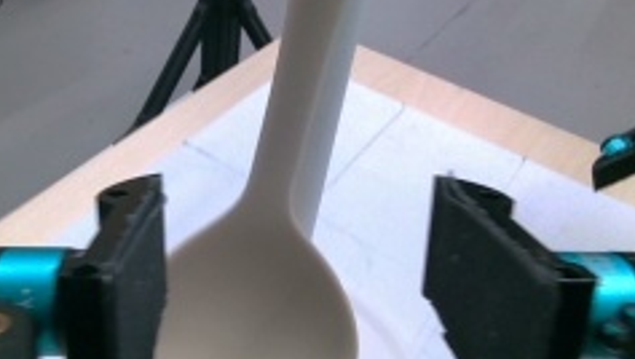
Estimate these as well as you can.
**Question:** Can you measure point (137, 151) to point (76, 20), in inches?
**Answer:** about 59.8in

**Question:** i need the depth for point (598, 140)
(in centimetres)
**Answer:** about 178.0cm

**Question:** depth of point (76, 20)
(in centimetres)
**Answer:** about 180.6cm

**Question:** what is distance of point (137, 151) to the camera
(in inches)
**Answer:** about 20.1in

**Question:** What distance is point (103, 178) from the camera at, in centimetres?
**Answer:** about 47.1cm

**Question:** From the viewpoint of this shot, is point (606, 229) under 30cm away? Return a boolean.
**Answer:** false

